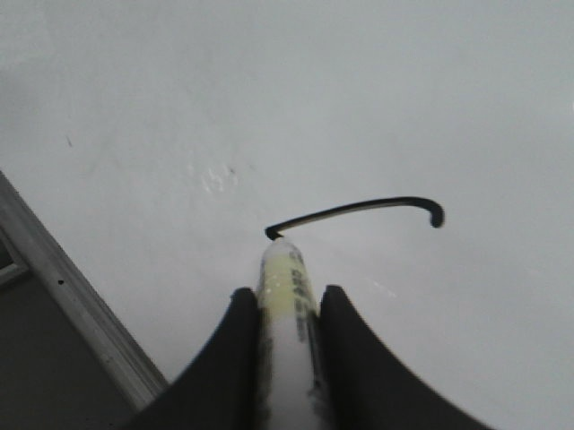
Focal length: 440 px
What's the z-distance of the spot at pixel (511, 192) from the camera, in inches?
5.8 in
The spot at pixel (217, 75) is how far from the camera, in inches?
8.1 in
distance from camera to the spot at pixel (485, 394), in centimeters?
14.0 cm
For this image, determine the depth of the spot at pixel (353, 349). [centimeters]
8.3 cm
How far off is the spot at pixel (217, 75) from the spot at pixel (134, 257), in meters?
0.093 m
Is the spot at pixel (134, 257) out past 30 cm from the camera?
no
